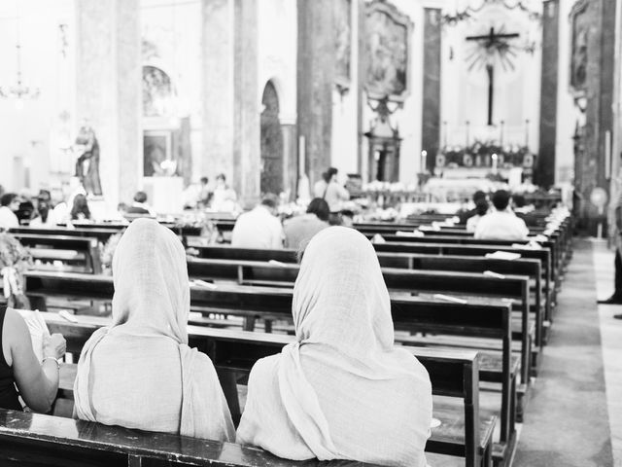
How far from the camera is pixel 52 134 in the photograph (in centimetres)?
1928

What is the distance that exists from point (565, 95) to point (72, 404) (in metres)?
22.5

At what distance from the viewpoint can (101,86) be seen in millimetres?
12148

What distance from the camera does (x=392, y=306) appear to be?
3.89 m

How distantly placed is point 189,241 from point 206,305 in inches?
173

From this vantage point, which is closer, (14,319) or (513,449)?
(14,319)

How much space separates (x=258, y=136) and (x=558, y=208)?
24.6 feet

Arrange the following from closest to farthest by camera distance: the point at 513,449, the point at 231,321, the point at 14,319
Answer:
the point at 14,319, the point at 513,449, the point at 231,321

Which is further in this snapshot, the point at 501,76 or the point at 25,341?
the point at 501,76

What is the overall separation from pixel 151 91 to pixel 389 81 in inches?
352

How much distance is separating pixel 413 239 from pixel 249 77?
8.81 metres

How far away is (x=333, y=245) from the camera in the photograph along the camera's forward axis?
6.05 ft

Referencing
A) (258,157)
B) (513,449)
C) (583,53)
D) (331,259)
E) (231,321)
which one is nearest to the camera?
(331,259)

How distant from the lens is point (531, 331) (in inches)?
207

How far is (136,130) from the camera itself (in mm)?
12523

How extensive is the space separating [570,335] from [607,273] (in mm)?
5347

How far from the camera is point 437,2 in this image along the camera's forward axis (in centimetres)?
2431

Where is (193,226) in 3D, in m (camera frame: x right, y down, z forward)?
(-1.44, -0.09, 8.97)

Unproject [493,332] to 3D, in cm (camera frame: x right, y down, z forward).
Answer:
(98, 53, 392)

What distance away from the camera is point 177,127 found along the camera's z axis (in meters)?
16.8

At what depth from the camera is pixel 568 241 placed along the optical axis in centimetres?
1346

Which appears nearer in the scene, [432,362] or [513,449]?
[432,362]

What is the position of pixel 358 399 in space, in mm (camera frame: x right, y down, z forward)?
(115, 406, 1787)
